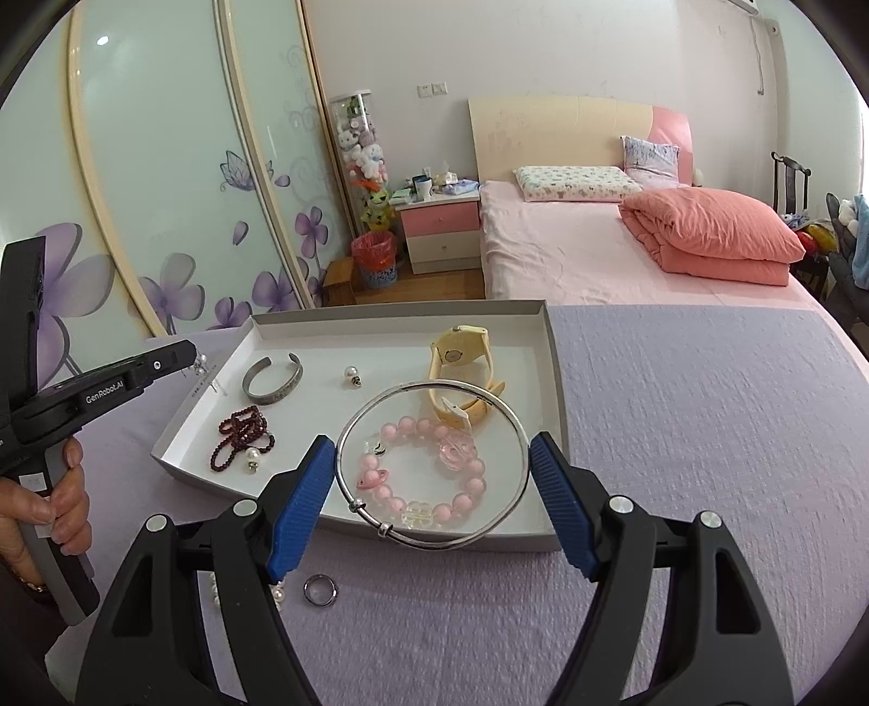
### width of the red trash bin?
0.234 m

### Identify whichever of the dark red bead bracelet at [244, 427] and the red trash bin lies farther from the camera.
the red trash bin

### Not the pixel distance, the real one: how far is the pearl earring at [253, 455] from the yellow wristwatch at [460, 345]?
0.189 m

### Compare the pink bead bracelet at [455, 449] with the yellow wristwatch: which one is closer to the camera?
the pink bead bracelet

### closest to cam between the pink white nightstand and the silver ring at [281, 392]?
the silver ring

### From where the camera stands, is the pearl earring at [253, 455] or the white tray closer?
the pearl earring

